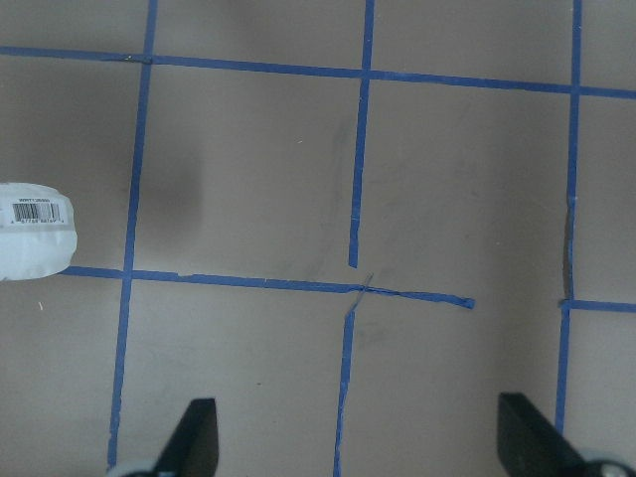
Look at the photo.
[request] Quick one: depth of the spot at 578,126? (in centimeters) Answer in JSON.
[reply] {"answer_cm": 51.5}
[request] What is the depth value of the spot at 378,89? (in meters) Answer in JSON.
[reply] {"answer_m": 0.513}
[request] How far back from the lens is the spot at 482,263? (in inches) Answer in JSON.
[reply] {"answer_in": 20.1}
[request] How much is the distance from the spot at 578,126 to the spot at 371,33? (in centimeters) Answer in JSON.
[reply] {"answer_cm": 25.5}
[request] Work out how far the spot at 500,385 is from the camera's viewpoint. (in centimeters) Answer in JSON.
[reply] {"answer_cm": 50.7}
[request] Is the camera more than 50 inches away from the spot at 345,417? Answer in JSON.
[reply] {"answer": false}
